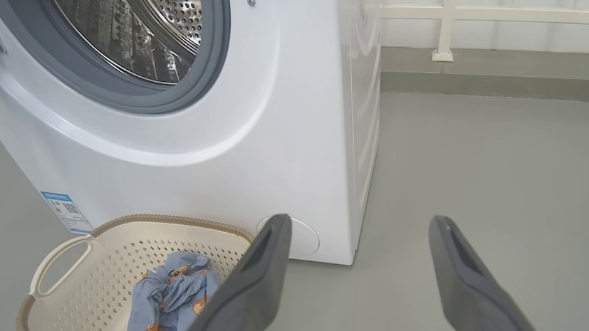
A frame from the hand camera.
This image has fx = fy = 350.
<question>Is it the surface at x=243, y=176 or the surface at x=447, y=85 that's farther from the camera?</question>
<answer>The surface at x=447, y=85</answer>
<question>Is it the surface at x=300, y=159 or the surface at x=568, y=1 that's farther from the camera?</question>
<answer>The surface at x=568, y=1</answer>
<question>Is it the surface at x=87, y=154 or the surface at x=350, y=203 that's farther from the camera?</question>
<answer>The surface at x=87, y=154</answer>
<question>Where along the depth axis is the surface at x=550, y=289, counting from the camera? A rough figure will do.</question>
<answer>~20 inches</answer>
